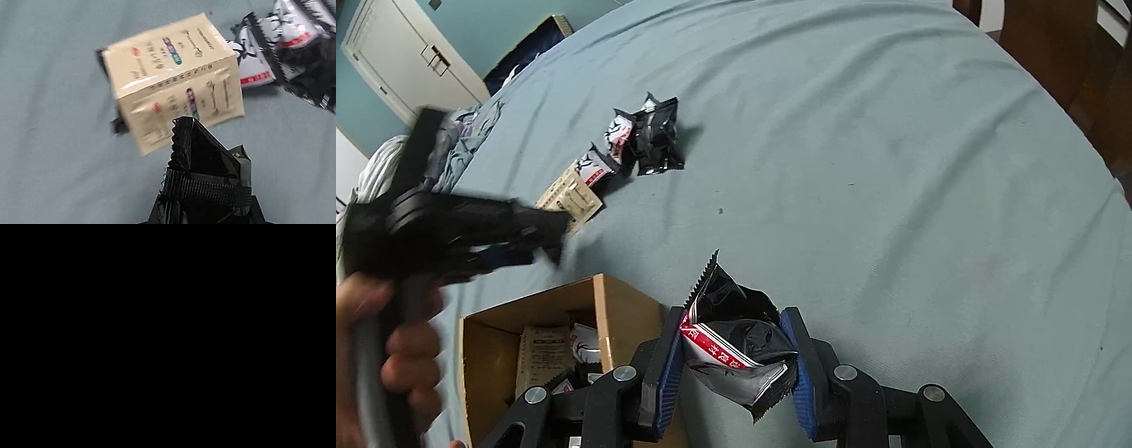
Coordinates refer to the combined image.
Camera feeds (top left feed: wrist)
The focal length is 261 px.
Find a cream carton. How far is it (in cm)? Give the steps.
Pixel: (173, 76)
Opposite edges: (116, 105), (236, 56)
Size in the image = sqrt((236 - 116)^2 + (105 - 56)^2) = 130 px
Real size: about 7.9 cm
Depth = focal length * real size / size in the image = 261 * 7.9 / 130 = 15.9 cm
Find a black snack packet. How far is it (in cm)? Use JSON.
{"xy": [202, 185], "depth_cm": 9.9}
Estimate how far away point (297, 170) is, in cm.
19.3
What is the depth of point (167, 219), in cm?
9.6
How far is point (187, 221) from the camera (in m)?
0.097
